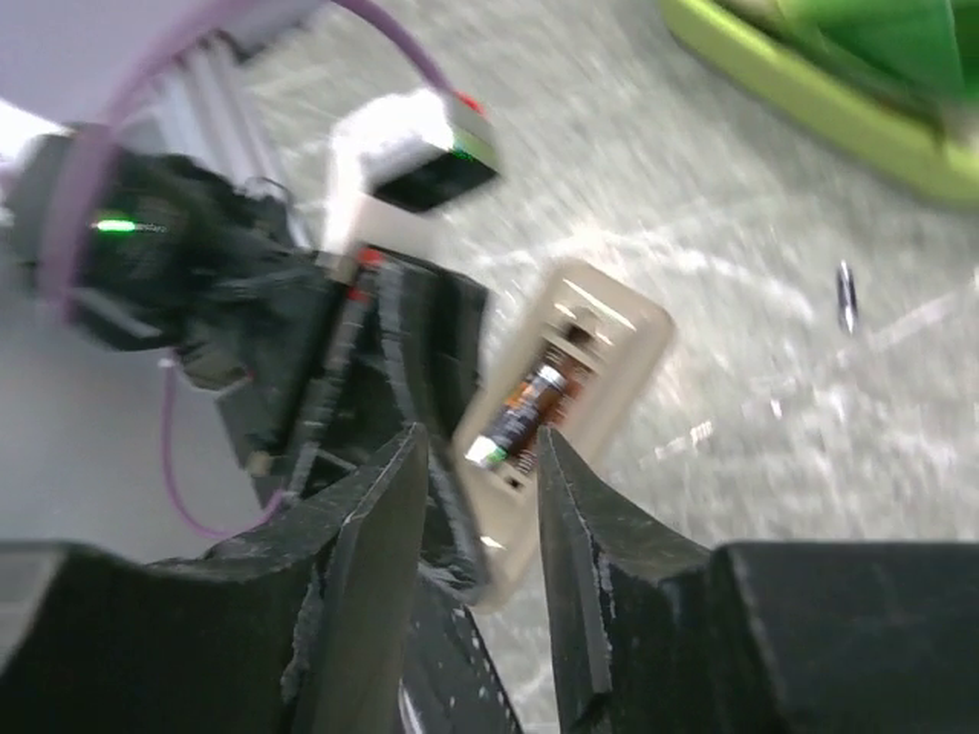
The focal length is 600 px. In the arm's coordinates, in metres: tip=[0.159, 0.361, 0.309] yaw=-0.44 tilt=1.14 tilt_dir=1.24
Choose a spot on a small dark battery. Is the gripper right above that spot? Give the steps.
Small dark battery: pixel (848, 309)
Spot straight below the gripper: (531, 462)
Error right in the picture ≈ 0.181 m
Error up in the picture ≈ 0.121 m
Picture right, in the arm's axes = (cos(yaw), sin(yaw)) = (cos(-0.44), sin(-0.44)) = (0.905, -0.426)
Picture up, in the arm's axes = (-sin(yaw), cos(yaw)) = (0.426, 0.905)
Move = error right × picture right + error up × picture up = 0.181 × (0.905, -0.426) + 0.121 × (0.426, 0.905) = (0.215, 0.032) m
Goal = tip + move = (0.159, 0.361) + (0.215, 0.032) = (0.374, 0.393) m
Length of the move = √(0.215² + 0.032²) = 0.217 m
Lined up (within 0.02 m)? 0.217 ≥ 0.02, so no
